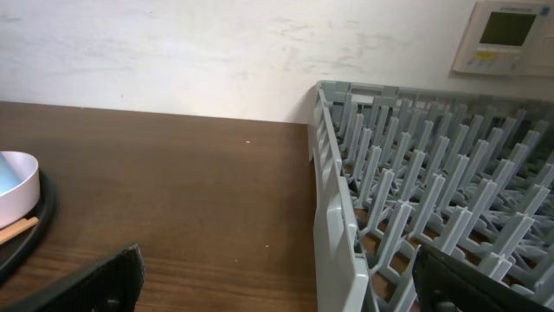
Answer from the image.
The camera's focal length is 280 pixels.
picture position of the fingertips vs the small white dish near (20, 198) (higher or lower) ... Lower.
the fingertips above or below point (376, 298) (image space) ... Above.
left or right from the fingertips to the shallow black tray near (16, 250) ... Left.
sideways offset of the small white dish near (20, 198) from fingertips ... 27.6 centimetres to the left.
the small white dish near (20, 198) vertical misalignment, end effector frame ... 9.6 centimetres down.
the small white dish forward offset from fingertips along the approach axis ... 18.0 centimetres.
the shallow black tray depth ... 28.1 centimetres.
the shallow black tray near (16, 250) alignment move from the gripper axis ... 26.2 centimetres to the left / 13.3 centimetres down.
